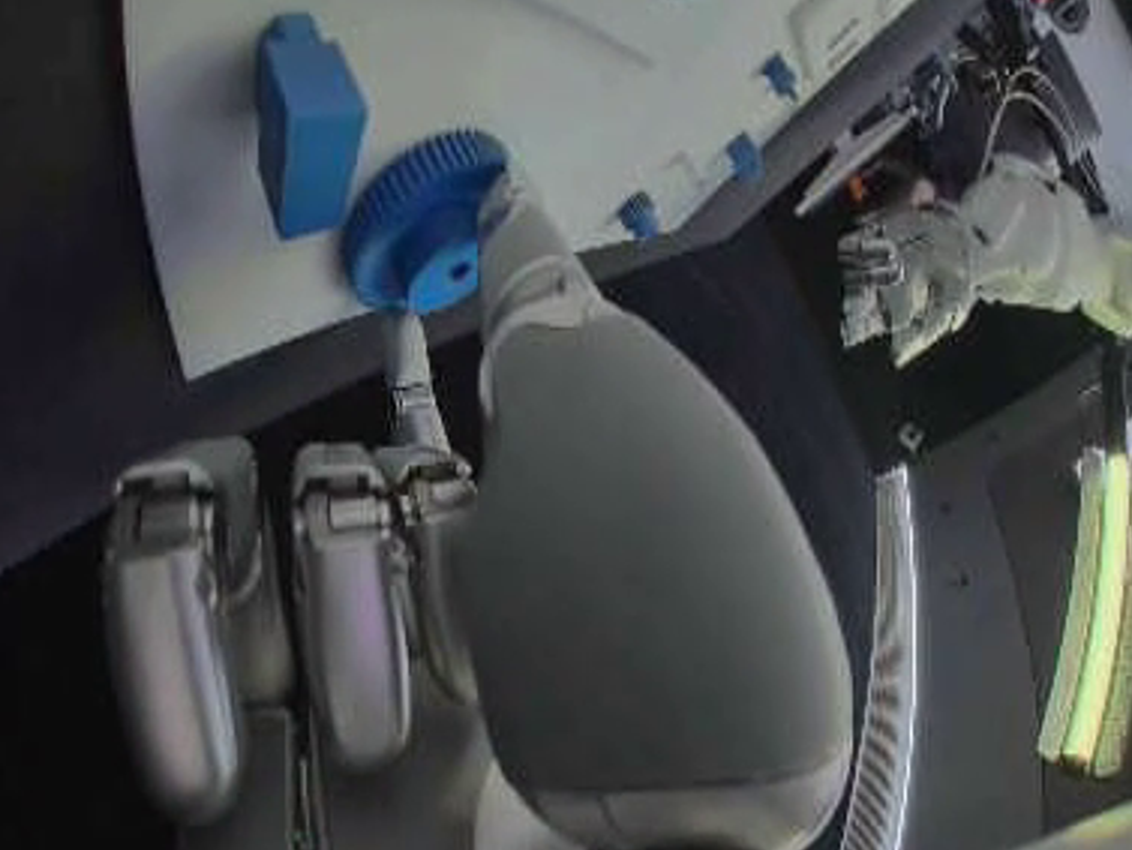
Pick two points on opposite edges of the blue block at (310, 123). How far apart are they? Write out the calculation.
Real span ~ 3.0 cm
Edges: (310, 16), (310, 235)
Apparent span = 235 - 16 = 219 px
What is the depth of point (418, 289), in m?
0.112
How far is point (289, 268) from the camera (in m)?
0.104
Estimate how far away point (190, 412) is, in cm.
13.3
